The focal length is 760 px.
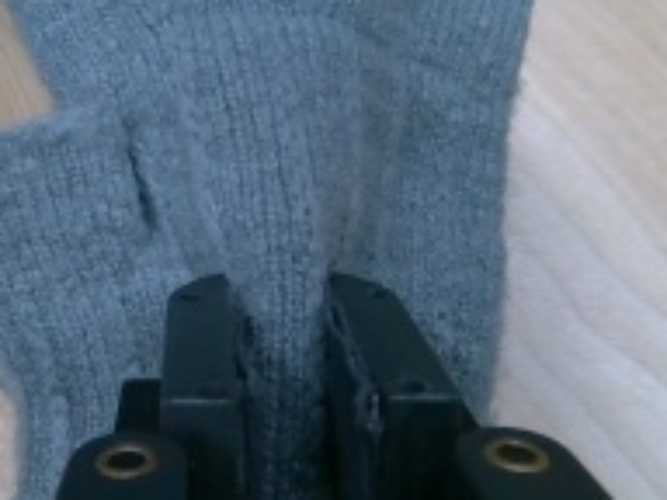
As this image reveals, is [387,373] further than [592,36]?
No

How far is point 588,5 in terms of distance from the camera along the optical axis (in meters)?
0.228

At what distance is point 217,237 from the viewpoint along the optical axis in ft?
0.313

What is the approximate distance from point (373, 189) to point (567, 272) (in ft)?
0.350

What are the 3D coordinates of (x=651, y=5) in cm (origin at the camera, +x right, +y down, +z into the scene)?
(8.7, -6.8, 22.9)

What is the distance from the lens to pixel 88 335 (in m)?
0.096

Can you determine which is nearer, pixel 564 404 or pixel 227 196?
pixel 227 196

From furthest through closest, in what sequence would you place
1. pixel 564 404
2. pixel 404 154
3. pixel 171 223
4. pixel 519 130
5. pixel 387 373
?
1. pixel 519 130
2. pixel 564 404
3. pixel 404 154
4. pixel 171 223
5. pixel 387 373

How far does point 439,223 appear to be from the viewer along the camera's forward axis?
12.0 cm

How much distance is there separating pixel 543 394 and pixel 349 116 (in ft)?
0.379

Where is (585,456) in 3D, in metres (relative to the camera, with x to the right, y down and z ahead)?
(0.059, 0.050, 0.190)

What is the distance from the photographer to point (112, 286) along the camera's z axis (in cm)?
9.6

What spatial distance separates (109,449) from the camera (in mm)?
62

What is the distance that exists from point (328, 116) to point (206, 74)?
0.055 feet

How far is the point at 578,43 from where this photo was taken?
22.4 cm

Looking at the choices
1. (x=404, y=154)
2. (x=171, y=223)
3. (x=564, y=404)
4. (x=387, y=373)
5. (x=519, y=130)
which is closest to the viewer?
(x=387, y=373)

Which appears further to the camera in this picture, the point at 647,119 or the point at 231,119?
the point at 647,119

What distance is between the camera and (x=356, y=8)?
110 millimetres

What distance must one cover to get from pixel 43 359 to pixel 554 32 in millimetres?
179

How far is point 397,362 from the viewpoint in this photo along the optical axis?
0.259 ft

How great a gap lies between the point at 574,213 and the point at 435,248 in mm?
102

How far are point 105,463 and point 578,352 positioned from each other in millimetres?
158

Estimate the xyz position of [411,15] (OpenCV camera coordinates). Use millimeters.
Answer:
(12, -37, 125)
